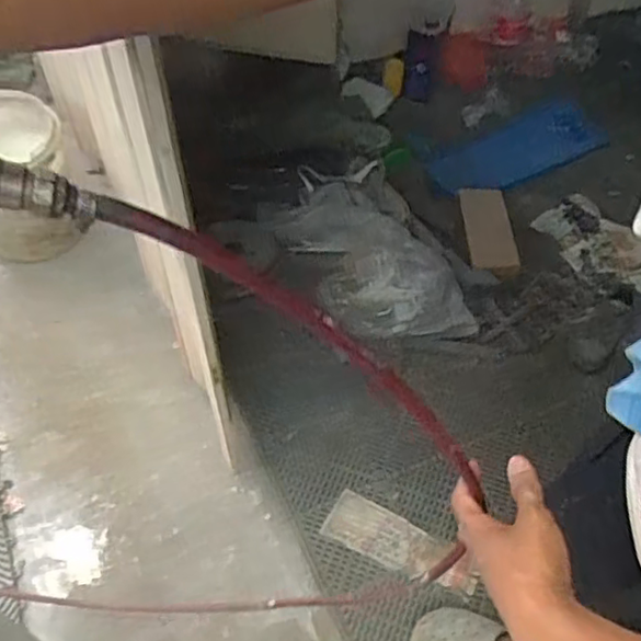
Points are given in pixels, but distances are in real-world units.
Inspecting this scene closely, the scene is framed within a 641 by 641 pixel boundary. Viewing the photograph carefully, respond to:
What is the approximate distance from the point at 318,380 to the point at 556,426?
0.563 m

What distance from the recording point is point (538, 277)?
6.020 ft

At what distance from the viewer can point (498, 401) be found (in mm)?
1618

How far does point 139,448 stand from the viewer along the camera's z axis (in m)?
1.578

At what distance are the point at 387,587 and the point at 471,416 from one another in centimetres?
45.8

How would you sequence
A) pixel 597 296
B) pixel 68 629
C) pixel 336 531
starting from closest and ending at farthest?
1. pixel 68 629
2. pixel 336 531
3. pixel 597 296

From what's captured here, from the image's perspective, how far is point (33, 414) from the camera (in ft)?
5.320

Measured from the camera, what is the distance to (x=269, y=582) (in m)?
1.347

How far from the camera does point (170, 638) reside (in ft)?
4.232

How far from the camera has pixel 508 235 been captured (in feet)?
6.236

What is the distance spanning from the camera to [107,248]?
6.128 feet

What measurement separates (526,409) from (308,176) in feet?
2.776

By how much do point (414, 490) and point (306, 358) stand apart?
415mm

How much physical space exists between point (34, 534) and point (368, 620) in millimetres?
715

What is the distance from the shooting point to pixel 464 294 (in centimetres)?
178.3

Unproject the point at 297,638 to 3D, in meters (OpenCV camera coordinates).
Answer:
(-0.044, 0.620, 1.300)

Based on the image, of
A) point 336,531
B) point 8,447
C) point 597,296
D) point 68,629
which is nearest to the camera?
point 68,629

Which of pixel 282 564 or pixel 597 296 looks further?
pixel 597 296

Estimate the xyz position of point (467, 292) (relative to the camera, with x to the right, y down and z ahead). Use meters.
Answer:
(0.381, -0.068, 1.788)

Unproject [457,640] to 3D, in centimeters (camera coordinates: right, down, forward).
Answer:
(25.6, 59.7, 122.7)

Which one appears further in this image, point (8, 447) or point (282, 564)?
point (8, 447)

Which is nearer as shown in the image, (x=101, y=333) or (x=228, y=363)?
(x=228, y=363)

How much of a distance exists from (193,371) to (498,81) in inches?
54.95
